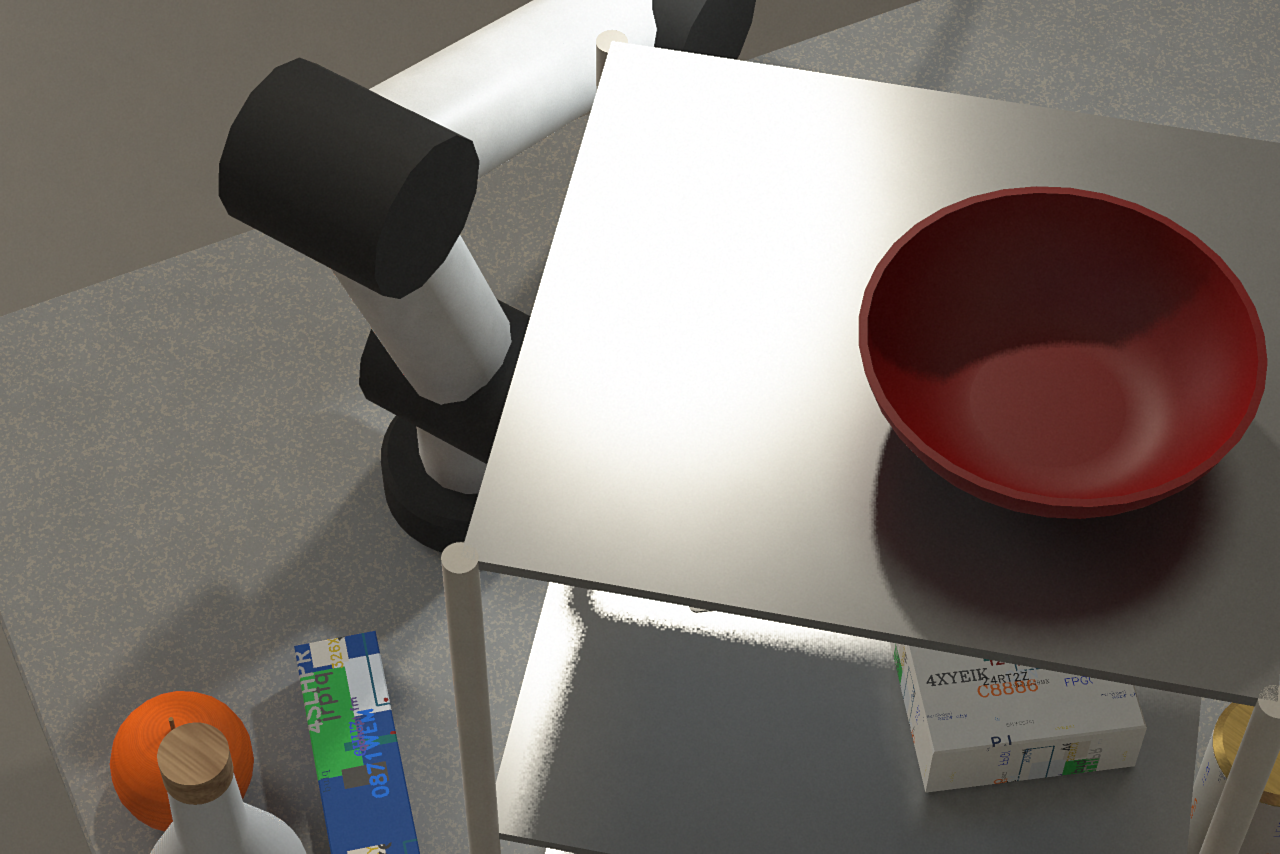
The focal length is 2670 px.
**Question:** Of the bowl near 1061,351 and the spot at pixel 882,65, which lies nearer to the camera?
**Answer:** the bowl near 1061,351

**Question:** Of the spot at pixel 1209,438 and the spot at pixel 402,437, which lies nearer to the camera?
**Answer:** the spot at pixel 1209,438

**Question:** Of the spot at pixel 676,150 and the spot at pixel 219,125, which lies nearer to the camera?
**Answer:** the spot at pixel 676,150

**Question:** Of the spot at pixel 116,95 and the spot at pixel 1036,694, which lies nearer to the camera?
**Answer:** the spot at pixel 1036,694

